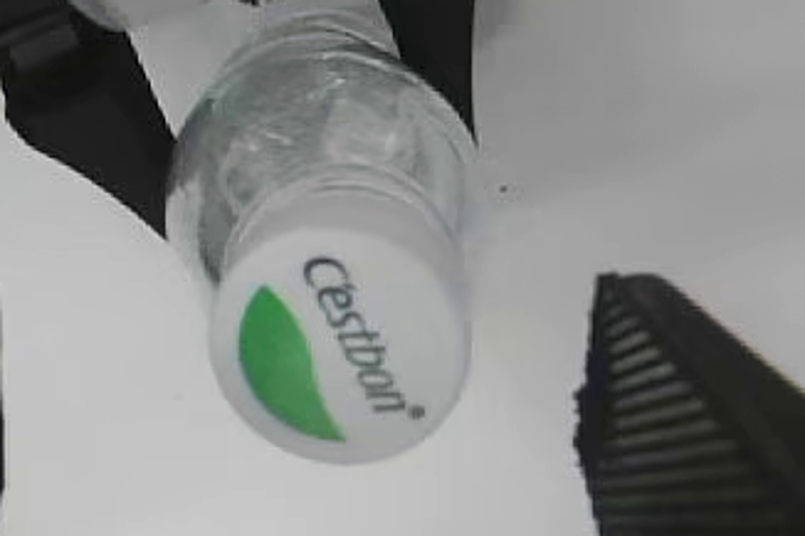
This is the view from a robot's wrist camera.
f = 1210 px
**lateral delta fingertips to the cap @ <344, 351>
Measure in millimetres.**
Right: 5 mm

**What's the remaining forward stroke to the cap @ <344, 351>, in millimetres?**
16 mm

